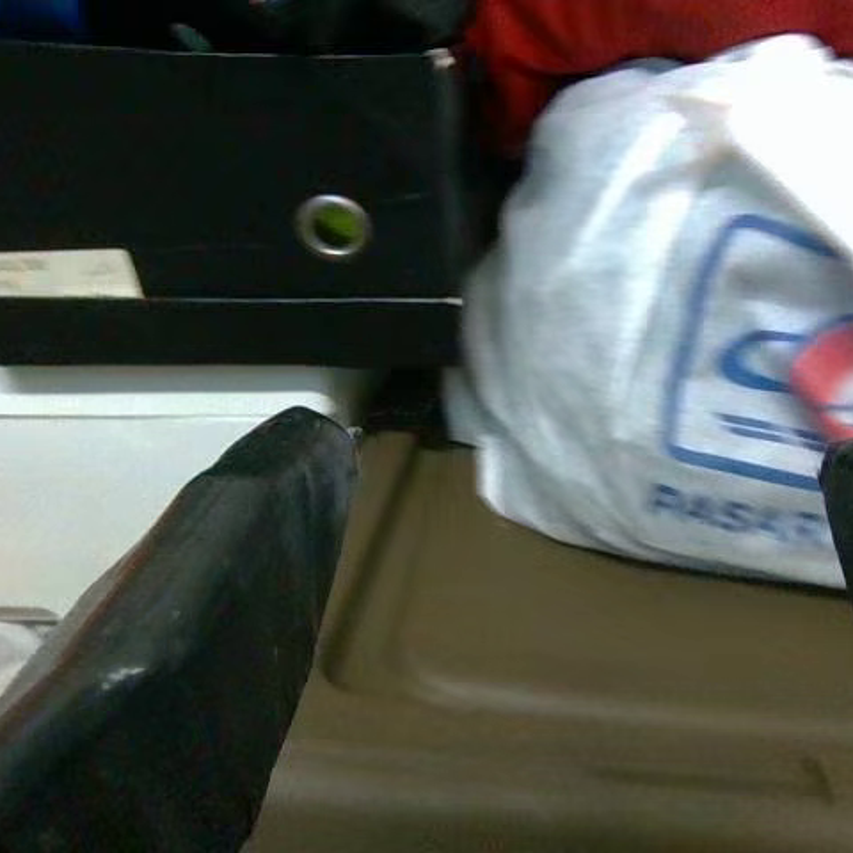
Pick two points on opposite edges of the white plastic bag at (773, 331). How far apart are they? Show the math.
True size ≈ 22.8 cm
Endpoints: (773, 38), (773, 578)
Size in pixels = 578 − 38 = 540 px
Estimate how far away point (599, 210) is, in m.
0.285
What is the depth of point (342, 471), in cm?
9.4
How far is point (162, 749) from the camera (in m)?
0.056
